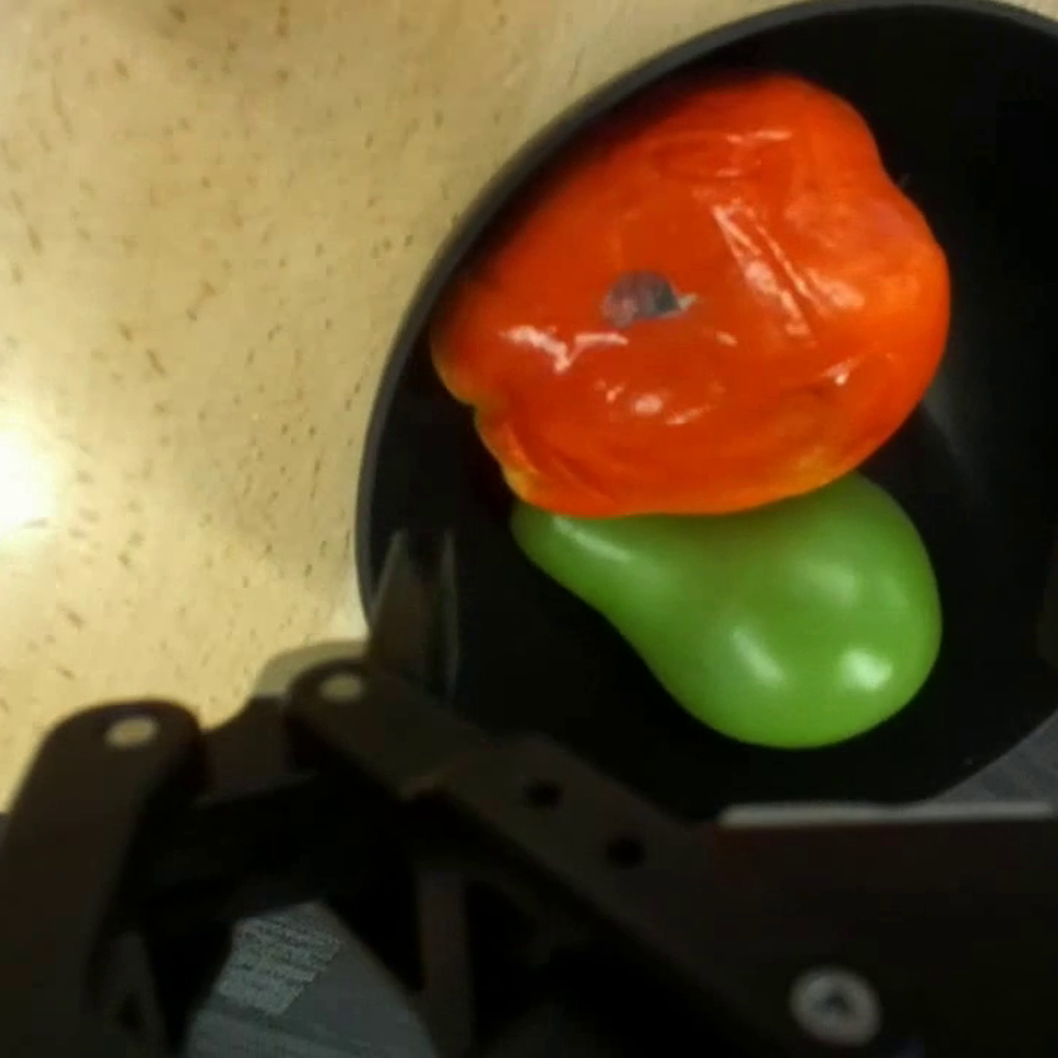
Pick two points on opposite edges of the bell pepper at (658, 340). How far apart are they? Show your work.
True size ~ 7.8 cm
Edges: (490, 449), (897, 187)
Apparent size = sqrt((897 - 490)**2 + (449 - 187)**2) = 484 px
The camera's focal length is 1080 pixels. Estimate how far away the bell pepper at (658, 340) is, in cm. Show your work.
Distance = focal length * true size / apparent size = 1080 * 7.8 / 484 = 17.4 cm
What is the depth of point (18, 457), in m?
0.217
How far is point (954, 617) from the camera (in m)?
0.258
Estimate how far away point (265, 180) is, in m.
0.205
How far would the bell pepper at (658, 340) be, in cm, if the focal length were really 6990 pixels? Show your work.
Distance = focal length * true size / apparent size = 6990 * 7.8 / 484 = 112.6 cm
